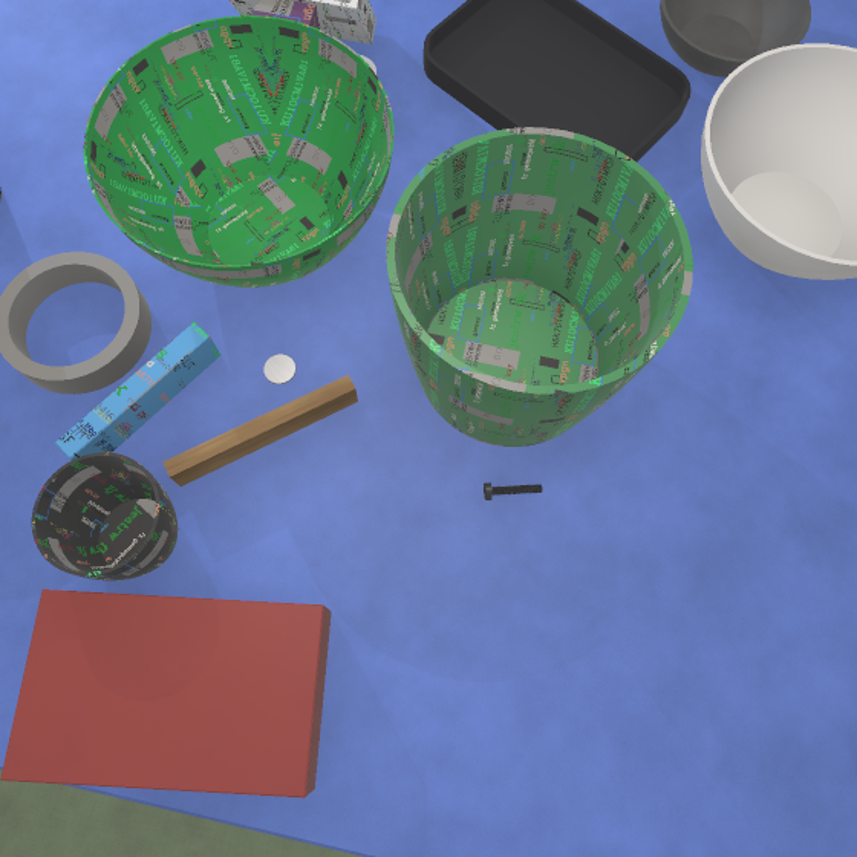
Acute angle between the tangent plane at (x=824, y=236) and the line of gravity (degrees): 90 deg
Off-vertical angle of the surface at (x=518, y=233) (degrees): 8 deg
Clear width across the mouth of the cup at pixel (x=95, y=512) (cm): 6.5 cm
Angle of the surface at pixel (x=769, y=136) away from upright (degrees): 36 deg
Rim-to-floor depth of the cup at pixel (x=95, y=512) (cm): 6.4 cm
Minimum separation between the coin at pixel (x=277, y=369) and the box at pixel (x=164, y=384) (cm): 3.1 cm
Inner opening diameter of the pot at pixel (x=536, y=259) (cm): 15.1 cm
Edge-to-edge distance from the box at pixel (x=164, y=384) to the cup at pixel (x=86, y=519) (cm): 2.3 cm
